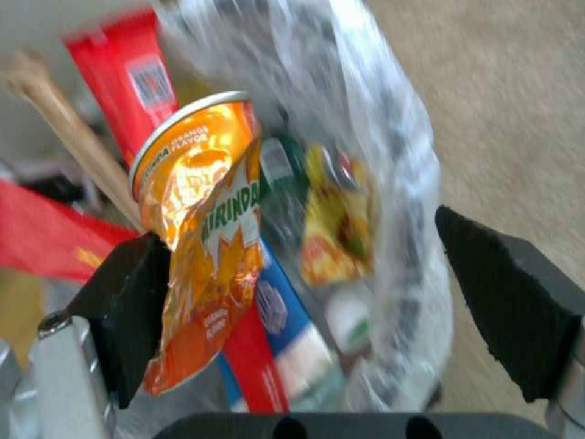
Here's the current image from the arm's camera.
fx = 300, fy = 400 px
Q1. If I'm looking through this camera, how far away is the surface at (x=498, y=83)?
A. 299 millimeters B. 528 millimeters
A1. B. 528 millimeters

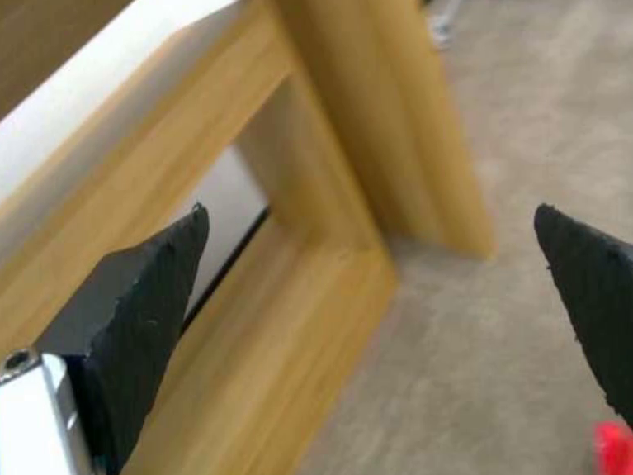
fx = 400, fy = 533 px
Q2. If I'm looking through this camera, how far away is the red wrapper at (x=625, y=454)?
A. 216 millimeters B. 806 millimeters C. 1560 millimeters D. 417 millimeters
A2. D. 417 millimeters

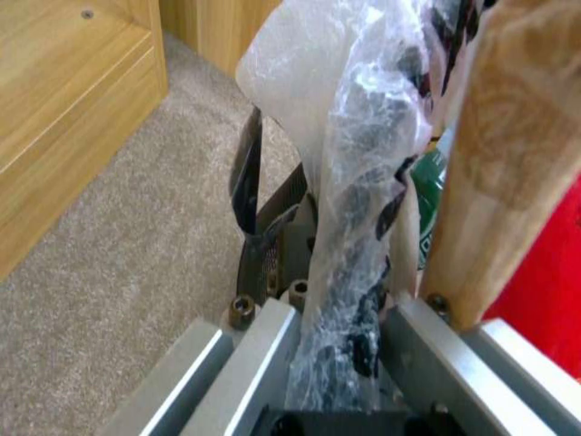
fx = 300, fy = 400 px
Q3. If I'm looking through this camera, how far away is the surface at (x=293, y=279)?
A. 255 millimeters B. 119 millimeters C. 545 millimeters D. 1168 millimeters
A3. B. 119 millimeters

